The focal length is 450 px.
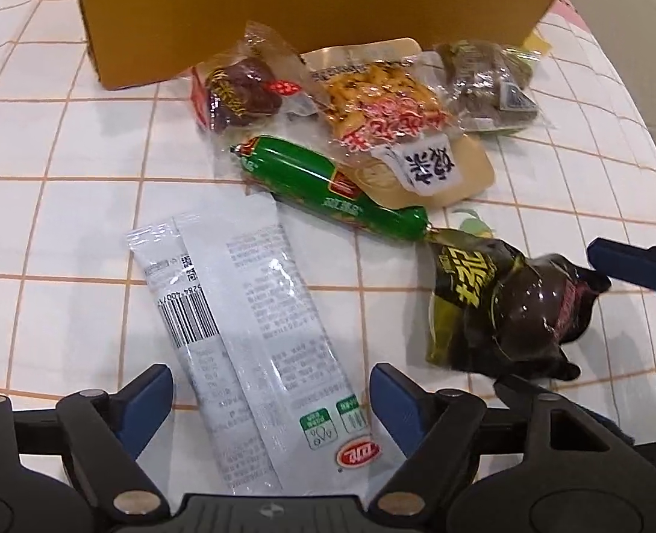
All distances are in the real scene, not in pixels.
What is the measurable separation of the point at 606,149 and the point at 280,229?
24.9cm

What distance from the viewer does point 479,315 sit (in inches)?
6.51

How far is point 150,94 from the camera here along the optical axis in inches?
7.87

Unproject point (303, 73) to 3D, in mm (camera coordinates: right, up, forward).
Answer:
(-9, 84, 184)

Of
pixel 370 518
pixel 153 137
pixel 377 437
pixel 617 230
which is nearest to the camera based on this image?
pixel 370 518

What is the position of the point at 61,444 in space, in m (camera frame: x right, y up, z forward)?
(-0.058, -0.040, 0.081)

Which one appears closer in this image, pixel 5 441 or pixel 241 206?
pixel 5 441

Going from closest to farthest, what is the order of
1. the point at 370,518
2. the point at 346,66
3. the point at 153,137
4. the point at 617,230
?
the point at 370,518 < the point at 153,137 < the point at 346,66 < the point at 617,230

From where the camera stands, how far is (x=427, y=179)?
0.189m

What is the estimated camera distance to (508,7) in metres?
0.237

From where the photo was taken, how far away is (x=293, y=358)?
6.49 inches

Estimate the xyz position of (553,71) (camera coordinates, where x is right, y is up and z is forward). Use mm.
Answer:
(176, 146, 290)

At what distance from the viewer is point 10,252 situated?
0.155 m

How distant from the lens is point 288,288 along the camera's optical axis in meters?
0.171

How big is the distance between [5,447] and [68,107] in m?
0.184

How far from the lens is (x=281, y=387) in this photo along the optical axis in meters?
0.161

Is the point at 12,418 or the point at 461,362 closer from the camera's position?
the point at 12,418

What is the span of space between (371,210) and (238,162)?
5.8 cm

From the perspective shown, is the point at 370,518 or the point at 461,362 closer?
the point at 370,518

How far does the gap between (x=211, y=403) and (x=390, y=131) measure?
13.3cm

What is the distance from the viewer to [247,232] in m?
0.175

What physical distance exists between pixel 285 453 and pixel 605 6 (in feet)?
1.959

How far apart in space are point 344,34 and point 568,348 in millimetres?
200
